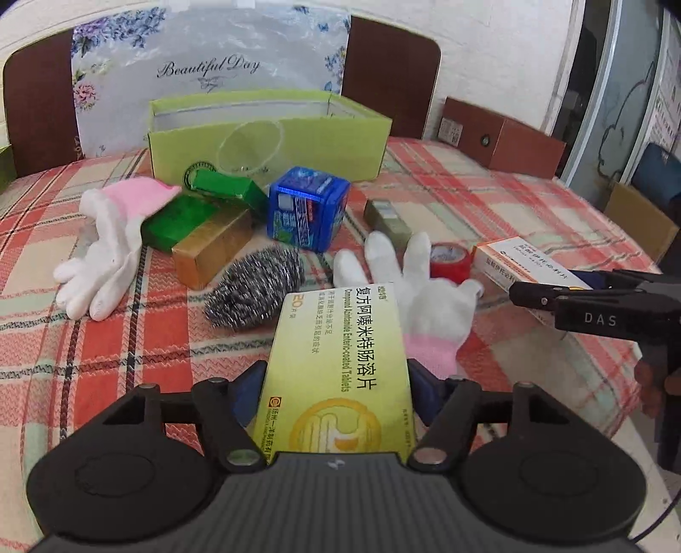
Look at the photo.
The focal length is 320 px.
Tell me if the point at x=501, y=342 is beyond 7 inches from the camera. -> yep
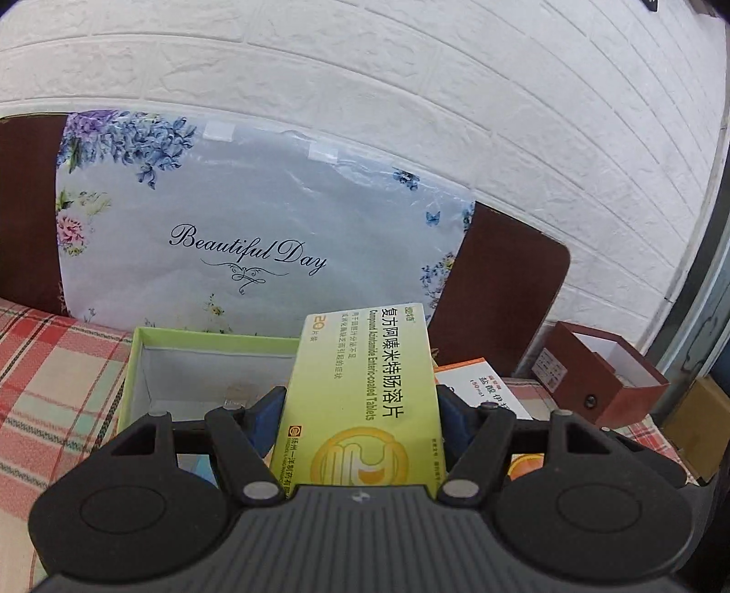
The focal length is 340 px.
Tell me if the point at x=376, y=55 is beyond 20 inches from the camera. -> nope
